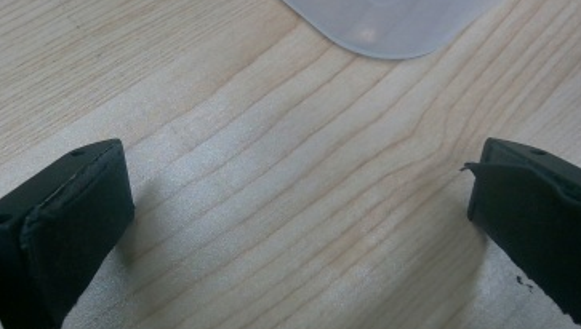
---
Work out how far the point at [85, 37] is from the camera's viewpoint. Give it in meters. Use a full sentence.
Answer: From where the picture was taken, the point at [85, 37] is about 0.117 metres away.
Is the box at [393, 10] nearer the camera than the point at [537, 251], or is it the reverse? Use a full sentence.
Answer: Of the box at [393, 10] and the point at [537, 251], the camera is closer to the point at [537, 251].
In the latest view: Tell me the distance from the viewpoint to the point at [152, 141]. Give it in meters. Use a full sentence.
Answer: The camera is separated from the point at [152, 141] by 0.104 metres.
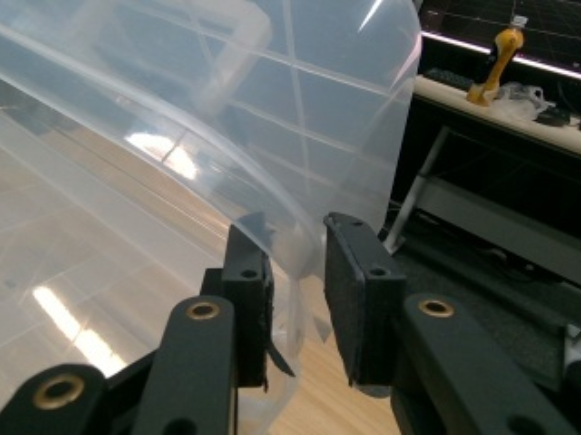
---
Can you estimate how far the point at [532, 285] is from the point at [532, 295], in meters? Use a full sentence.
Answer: The estimated distance from the point at [532, 285] to the point at [532, 295] is 0.090 metres.
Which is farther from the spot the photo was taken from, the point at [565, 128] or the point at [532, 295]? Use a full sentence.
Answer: Of the point at [565, 128] and the point at [532, 295], the more distant from the viewpoint is the point at [532, 295].
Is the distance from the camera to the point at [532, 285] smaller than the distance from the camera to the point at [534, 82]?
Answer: no
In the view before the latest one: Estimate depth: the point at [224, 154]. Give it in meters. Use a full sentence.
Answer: The image puts the point at [224, 154] at a depth of 0.103 metres.
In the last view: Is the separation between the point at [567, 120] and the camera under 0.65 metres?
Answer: no
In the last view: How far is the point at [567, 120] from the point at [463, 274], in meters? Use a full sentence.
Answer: The vector from the point at [567, 120] to the point at [463, 274] has a length of 0.790 metres.
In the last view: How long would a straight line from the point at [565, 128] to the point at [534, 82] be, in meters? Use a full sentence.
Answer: The actual distance between the point at [565, 128] and the point at [534, 82] is close to 0.230 metres.
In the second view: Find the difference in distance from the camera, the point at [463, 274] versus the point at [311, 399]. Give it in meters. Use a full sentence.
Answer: The distance from the camera to the point at [463, 274] exceeds that to the point at [311, 399] by 1.406 metres.
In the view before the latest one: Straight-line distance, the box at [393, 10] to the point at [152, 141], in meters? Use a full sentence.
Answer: The estimated distance from the point at [152, 141] to the box at [393, 10] is 0.094 metres.
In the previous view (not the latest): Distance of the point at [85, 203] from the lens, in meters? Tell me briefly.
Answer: The depth of the point at [85, 203] is 0.067 metres.
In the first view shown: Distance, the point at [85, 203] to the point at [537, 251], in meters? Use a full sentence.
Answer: Between the point at [85, 203] and the point at [537, 251], the distance is 0.091 metres.
